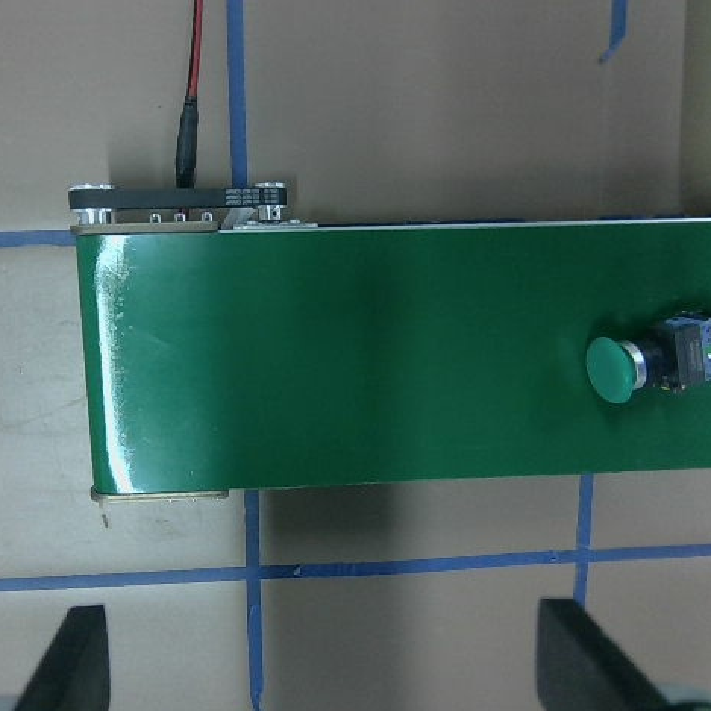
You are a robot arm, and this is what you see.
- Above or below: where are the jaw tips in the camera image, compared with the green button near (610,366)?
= below
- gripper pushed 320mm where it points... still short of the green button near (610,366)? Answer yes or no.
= no
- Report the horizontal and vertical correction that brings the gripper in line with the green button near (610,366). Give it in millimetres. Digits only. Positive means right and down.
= [183, -30]
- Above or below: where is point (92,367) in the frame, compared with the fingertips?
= above
